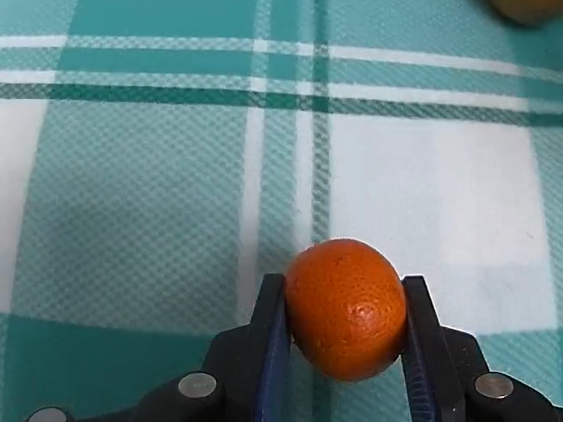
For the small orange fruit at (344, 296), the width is 0.024 m.
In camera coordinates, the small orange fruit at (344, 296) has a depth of 0.096 m.
